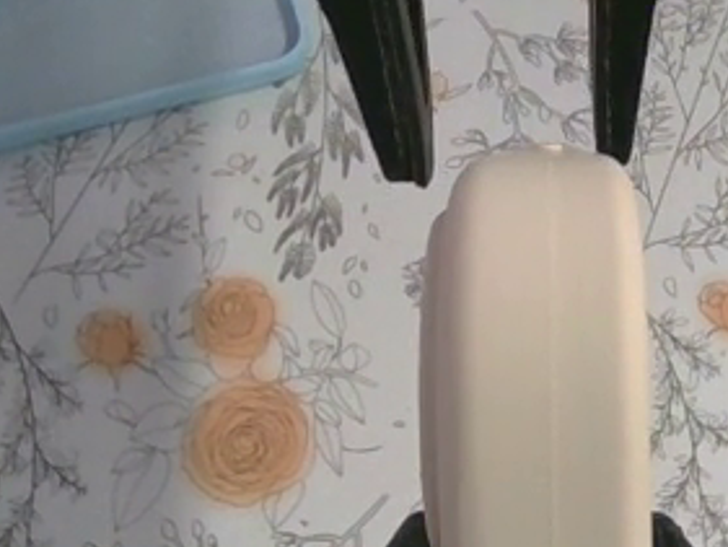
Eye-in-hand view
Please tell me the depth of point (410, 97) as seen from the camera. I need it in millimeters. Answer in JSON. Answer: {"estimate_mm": 194}
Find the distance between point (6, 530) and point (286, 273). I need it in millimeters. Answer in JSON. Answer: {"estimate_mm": 112}
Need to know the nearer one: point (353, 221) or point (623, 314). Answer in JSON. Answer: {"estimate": "point (623, 314)"}
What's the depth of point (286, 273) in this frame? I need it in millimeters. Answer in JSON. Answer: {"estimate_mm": 382}
